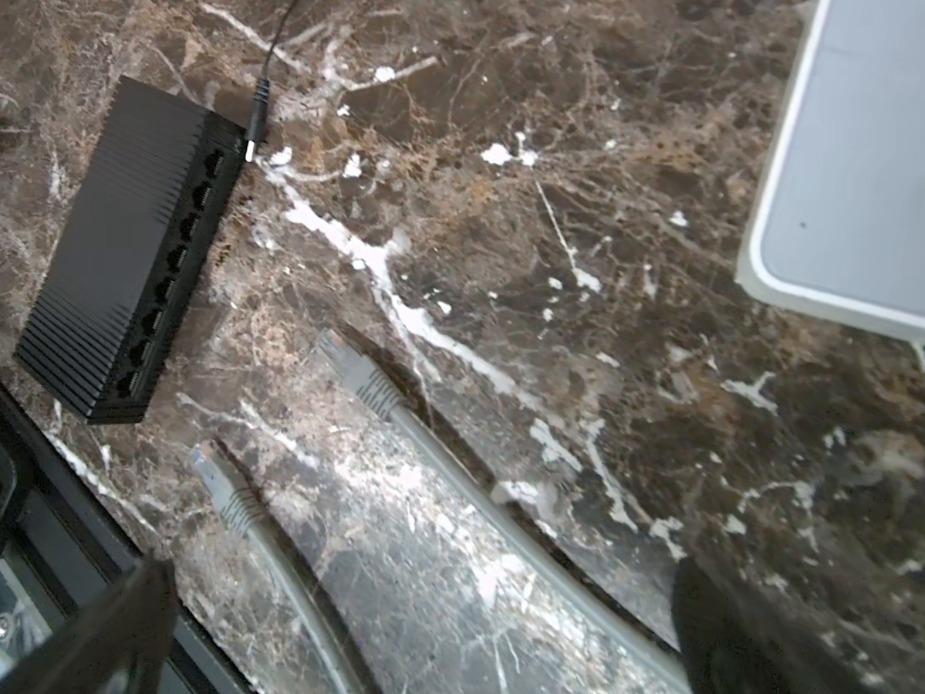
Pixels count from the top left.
[request] For my lab report, what is the width of the switch? Answer in a sentence.
[reply] Side to side, the width of the switch is about 7.0cm.
[request] what depth is the switch at
Answer in a sentence.
[reply] The picture puts the switch at a depth of 23.1cm.
[request] Longest visible extent of the switch? Answer in a sentence.
[reply] At its longest, the switch measures roughly 13.7cm.
